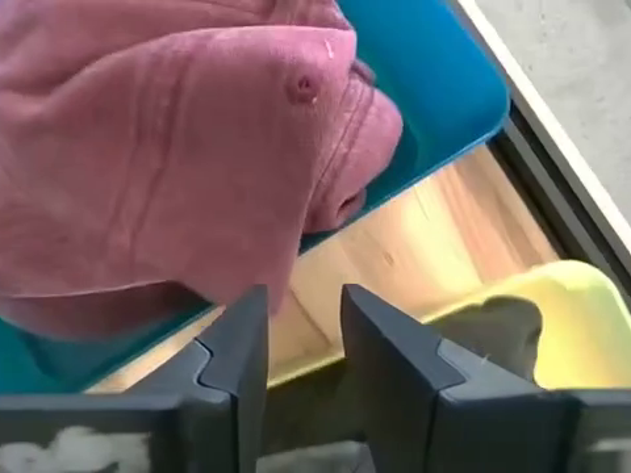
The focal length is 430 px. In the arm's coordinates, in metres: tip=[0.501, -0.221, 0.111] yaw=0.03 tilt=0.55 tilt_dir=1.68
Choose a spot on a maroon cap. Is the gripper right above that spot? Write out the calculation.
Maroon cap: at (137, 158)
Where the gripper would land: (305, 314)
Offset right in the picture ≈ -0.054 m
Offset up in the picture ≈ 0.047 m
Picture right, in the arm's axes = (cos(yaw), sin(yaw)) = (cos(0.03), sin(0.03)) = (1.000, 0.030)
Picture up, in the arm's axes = (-sin(yaw), cos(yaw)) = (-0.030, 1.000)
Move = offset right × picture right + offset up × picture up = -0.054 × (1.000, 0.030) + 0.047 × (-0.030, 1.000) = (-0.055, 0.045) m
New position = tip + move = (0.501, -0.221) + (-0.055, 0.045) = (0.446, -0.176) m
Length of the move = √((-0.055)² + 0.045²) = 0.071 m
Lined up (within 0.02 m)? 0.071 ≥ 0.02, so no
